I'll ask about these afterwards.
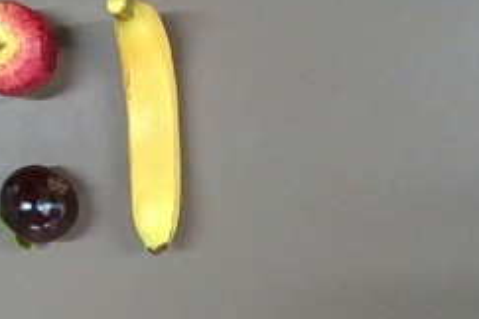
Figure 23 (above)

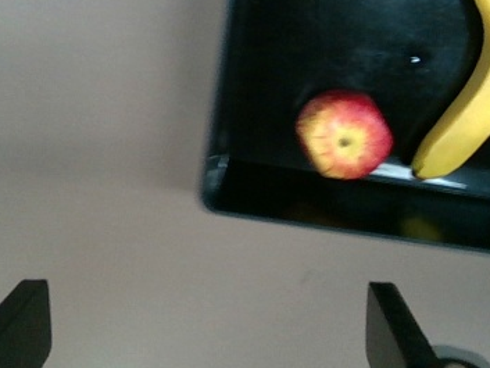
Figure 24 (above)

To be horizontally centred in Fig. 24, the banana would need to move left.
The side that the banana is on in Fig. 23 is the left.
